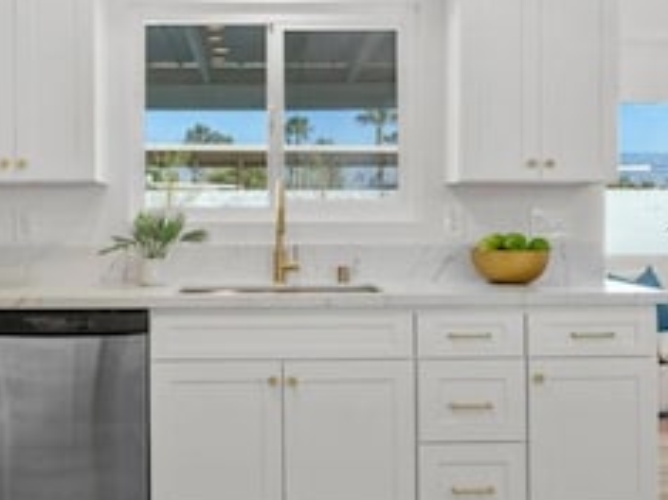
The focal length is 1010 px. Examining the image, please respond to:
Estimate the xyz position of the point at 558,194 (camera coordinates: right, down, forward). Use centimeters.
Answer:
(90, -23, 415)

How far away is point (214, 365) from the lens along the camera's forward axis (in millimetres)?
3441

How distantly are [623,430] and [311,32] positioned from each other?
1.98 m

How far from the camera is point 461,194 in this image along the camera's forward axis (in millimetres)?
4142

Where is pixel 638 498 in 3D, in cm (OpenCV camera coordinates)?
(104, 85, 357)

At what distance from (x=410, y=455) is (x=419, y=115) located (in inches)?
56.3

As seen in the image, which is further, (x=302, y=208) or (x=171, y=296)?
(x=302, y=208)

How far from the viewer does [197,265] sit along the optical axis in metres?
4.05

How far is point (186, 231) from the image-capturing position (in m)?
4.06

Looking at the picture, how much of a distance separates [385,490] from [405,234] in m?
1.12

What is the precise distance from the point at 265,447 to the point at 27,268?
1266mm

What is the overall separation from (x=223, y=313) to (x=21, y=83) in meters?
1.18

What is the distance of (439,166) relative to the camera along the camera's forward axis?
4.16 metres

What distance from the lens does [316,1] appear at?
13.5 feet

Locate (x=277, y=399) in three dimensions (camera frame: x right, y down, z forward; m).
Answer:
(-0.20, 0.51, 3.46)

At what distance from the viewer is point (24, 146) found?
3693 millimetres

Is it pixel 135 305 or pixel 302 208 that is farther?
pixel 302 208

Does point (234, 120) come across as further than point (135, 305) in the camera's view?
Yes

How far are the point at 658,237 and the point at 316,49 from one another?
14.5ft

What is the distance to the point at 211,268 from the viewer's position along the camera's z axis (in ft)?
13.3

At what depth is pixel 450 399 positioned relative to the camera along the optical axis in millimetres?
3512
